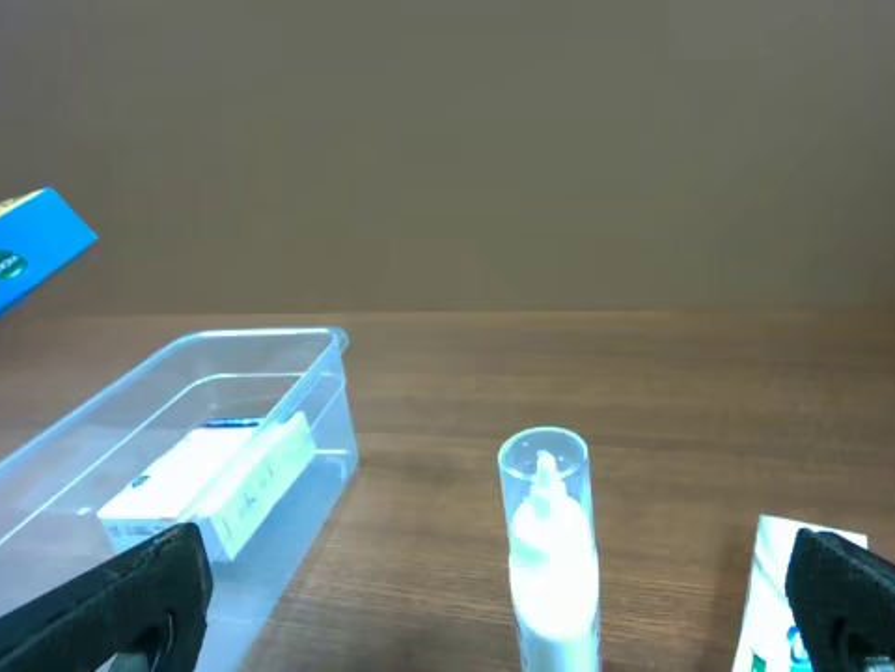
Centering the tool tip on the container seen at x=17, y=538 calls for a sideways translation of 0.25 m left.
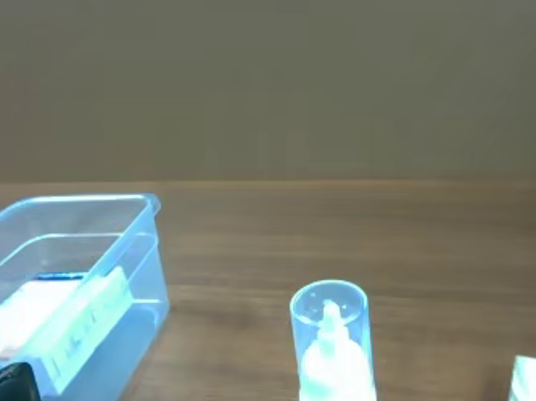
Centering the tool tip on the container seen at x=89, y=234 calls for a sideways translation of 0.17 m left.
